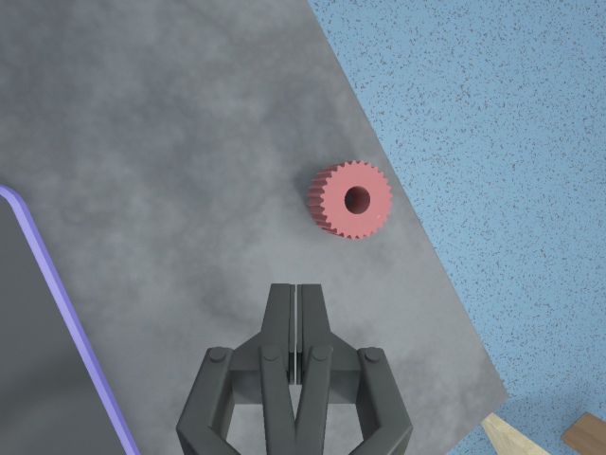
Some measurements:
Q: how far left or right do the fingers have to go to be in line with the gear at pixel (362,204)
A: 1.1 inches to the right
Q: Lateral offset direction of point (214,172) relative to the TCP: left or right?
A: Left
Q: So is point (315,205) closer to the fingertips, or point (19,118)?
A: Point (315,205)
Q: What depth would a depth sensor at the camera report for the gear at pixel (362,204)?
A: 6.4 inches
